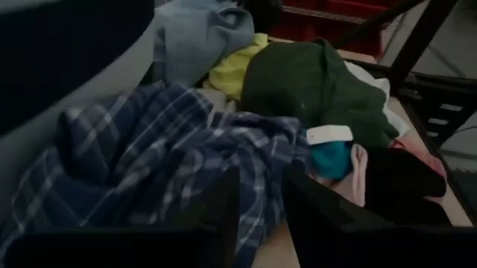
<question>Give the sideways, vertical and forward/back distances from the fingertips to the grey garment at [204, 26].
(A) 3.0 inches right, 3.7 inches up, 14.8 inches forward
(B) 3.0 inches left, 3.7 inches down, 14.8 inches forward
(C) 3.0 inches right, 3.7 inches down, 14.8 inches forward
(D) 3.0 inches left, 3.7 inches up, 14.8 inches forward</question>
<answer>D</answer>
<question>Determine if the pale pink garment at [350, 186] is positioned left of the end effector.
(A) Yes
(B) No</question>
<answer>B</answer>
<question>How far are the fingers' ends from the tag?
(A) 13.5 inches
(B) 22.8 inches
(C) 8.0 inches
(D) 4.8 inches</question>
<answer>C</answer>
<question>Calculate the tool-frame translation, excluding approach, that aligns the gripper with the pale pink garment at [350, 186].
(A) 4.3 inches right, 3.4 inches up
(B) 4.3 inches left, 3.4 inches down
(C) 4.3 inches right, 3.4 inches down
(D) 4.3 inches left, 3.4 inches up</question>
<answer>C</answer>
